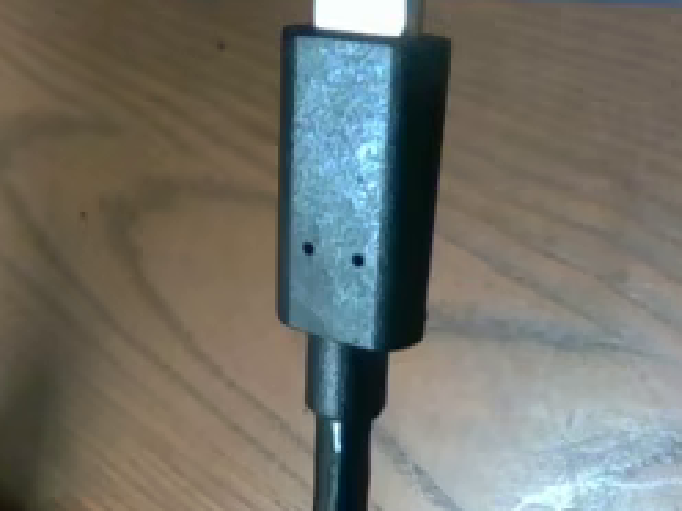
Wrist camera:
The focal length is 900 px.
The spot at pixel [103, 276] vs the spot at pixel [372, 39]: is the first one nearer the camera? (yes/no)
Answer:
no
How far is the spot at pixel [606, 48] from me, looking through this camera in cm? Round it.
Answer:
25 cm
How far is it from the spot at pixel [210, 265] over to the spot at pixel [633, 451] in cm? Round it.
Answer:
16 cm
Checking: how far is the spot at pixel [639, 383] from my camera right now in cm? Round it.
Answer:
24 cm
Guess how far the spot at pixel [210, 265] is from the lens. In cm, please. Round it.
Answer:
33 cm
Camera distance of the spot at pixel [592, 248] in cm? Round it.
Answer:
25 cm
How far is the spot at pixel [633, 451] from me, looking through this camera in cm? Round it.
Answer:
24 cm
